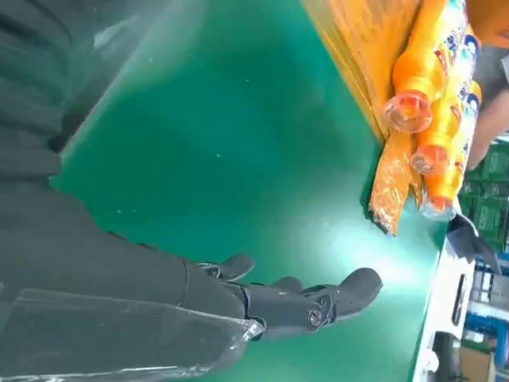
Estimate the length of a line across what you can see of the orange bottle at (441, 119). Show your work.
True size ≈ 22.4 cm
Opposite edges: (427, 173), (461, 44)
Size in the image = √((461 − 427)² + (173 − 44)²) = 133 px
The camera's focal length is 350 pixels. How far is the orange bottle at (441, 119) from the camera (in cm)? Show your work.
Depth = focal length × true size / size in the image = 350 × 22.4 / 133 = 58.9 cm
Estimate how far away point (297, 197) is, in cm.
35.2
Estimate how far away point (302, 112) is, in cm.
34.6
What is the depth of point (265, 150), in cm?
30.6
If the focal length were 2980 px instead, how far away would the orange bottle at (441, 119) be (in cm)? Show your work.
Depth = focal length × true size / size in the image = 2980 × 22.4 / 133 = 501.9 cm
